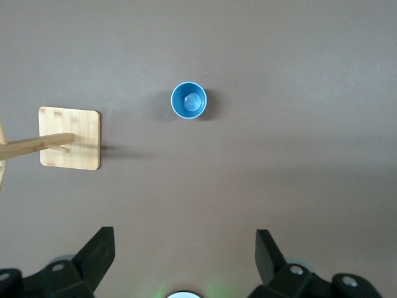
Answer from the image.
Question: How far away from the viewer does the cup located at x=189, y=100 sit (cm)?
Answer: Maybe 62.1 centimeters.

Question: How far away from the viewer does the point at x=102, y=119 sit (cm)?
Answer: Maybe 63.5 centimeters.

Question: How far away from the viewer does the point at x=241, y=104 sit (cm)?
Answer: Maybe 62.0 centimeters.

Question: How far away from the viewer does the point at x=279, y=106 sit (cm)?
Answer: Maybe 61.9 centimeters.

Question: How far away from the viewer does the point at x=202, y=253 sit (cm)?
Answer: Maybe 69.3 centimeters.

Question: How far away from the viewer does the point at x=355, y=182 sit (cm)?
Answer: Maybe 64.8 centimeters.

